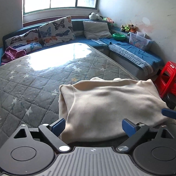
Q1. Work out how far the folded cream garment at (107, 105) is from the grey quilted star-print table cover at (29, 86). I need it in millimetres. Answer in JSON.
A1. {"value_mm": 232}

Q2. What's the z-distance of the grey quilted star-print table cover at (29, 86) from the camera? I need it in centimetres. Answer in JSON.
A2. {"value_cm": 27.3}

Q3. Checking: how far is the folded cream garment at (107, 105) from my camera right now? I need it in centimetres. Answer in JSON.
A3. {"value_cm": 22.1}

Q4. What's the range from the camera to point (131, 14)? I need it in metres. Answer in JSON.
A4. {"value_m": 1.603}

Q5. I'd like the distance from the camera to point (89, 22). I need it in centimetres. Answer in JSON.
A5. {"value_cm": 173.3}

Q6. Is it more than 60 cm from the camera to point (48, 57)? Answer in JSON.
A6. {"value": false}

